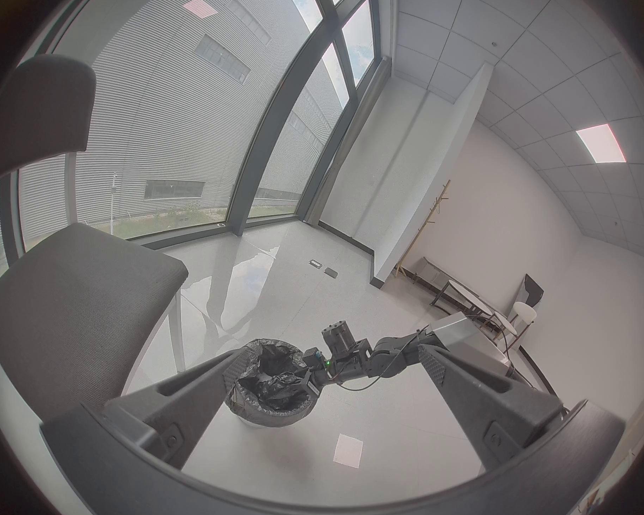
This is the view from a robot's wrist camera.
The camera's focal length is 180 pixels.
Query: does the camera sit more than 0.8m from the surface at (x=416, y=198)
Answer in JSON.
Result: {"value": true}
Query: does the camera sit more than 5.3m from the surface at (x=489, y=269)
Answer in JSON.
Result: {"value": false}
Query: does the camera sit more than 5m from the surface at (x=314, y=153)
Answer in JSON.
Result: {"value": false}
